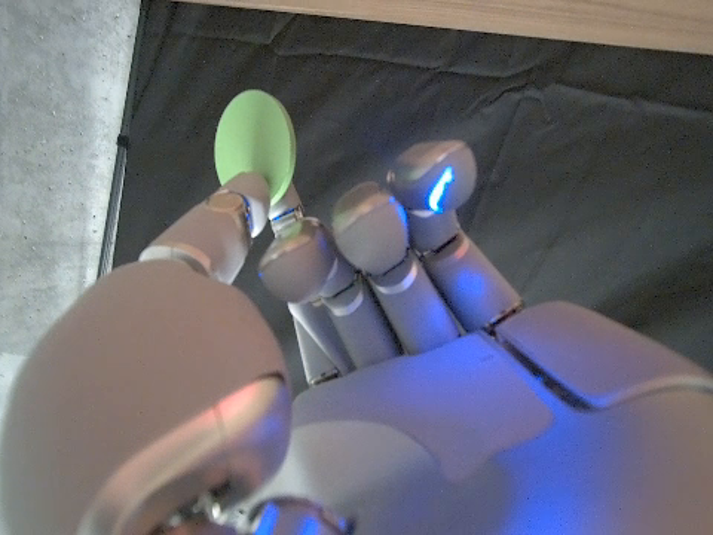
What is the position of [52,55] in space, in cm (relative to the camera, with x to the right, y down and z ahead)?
(-58.6, -37.4, 61.2)

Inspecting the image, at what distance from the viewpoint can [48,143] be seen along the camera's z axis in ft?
2.146

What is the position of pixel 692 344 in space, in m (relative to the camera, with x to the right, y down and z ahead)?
(0.445, 0.094, 0.464)

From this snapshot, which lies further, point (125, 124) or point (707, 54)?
point (125, 124)

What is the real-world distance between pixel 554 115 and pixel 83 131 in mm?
902

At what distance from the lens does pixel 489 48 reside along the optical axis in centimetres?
48.4

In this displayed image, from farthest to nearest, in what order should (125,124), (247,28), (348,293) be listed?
(125,124)
(247,28)
(348,293)

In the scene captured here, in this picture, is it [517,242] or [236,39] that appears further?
[236,39]

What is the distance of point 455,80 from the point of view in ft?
1.658

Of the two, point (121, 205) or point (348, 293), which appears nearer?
point (348, 293)

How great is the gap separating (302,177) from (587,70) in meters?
0.433

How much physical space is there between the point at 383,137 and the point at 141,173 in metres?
0.550

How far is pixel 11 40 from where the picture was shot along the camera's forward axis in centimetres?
55.9

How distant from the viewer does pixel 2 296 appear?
673mm

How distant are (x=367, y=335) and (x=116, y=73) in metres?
0.910

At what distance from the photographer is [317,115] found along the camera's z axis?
0.574 meters

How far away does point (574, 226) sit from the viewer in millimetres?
487

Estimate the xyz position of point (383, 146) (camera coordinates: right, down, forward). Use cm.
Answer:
(4.3, -18.0, 54.6)

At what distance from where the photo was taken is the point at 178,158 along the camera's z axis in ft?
2.221

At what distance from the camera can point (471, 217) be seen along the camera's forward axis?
52.2 centimetres

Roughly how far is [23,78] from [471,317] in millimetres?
886

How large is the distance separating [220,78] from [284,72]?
0.460ft

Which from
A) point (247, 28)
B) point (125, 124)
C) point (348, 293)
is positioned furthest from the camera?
point (125, 124)
